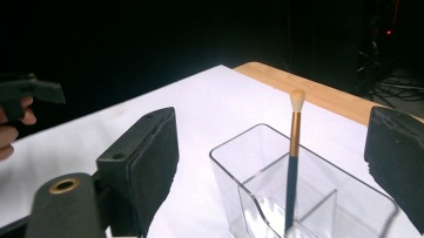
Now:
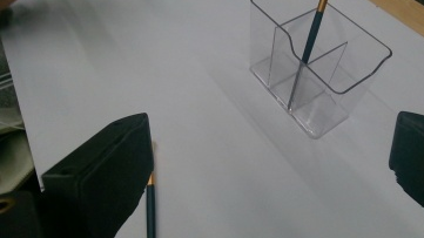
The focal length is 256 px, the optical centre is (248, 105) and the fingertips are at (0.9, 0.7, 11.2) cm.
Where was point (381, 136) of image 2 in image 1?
out of view
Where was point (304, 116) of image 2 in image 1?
out of view
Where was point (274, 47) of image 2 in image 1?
[243, 208]
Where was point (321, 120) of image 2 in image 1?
out of view
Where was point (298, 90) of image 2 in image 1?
out of view
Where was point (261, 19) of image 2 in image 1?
[223, 176]
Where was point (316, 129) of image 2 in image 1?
out of view
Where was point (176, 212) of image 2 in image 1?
out of view
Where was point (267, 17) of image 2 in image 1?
[227, 174]
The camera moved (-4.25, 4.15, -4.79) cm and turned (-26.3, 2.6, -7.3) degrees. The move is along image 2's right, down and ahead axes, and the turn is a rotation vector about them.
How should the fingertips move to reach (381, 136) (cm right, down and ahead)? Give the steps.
Match in image 1: out of view, so can't triangulate
Depth by eye ≈ 28.3 cm
Right of the camera = (x - centre x) · depth / focal length = (381 - 248) · 28.3 / 256 = 14.7 cm
Down from the camera = (y - centre y) · depth / focal length = (136 - 105) · 28.3 / 256 = 3.4 cm
Offset = (right, down, depth) - fingertips = (14.7, 3.4, 28.3) - (0.9, 0.7, 11.2) = (13.8, 2.7, 17.1) cm
If I closed now, would that point be between the fingertips? no
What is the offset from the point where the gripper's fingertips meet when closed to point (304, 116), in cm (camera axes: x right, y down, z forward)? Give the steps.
Match in image 1: out of view, so can't triangulate
Depth by eye ≈ 26.9 cm
Right of the camera = (x - centre x) · depth / focal length = (304 - 248) · 26.9 / 256 = 5.9 cm
Down from the camera = (y - centre y) · depth / focal length = (116 - 105) · 26.9 / 256 = 1.2 cm
Offset = (right, down, depth) - fingertips = (5.9, 1.2, 26.9) - (0.9, 0.7, 11.2) = (5.0, 0.5, 15.7) cm
If I closed now, would that point be between the fingertips? no
